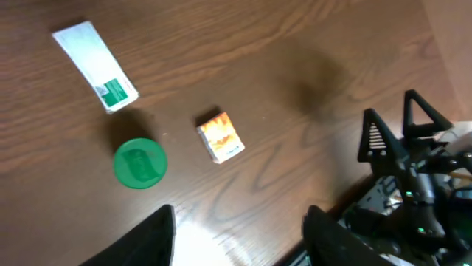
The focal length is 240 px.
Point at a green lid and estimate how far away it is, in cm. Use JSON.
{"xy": [140, 161], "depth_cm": 30.2}
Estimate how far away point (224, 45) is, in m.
0.43
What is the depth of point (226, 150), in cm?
40.3
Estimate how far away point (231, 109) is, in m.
0.44
